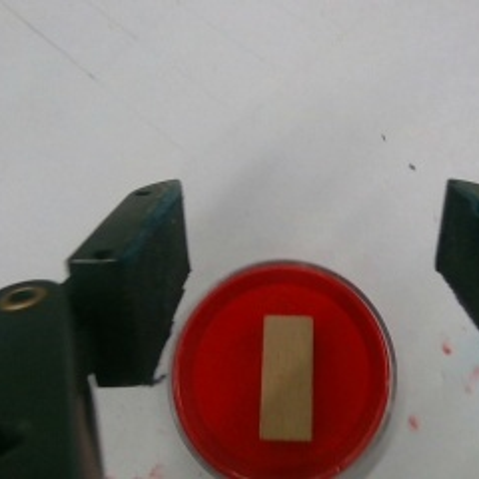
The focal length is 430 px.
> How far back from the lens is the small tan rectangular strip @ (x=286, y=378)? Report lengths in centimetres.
Roughly 12.6 cm from the viewpoint.
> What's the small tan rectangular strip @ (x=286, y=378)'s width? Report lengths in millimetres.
It's about 15 mm across.
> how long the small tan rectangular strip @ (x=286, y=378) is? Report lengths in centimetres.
It measures roughly 3.5 cm.
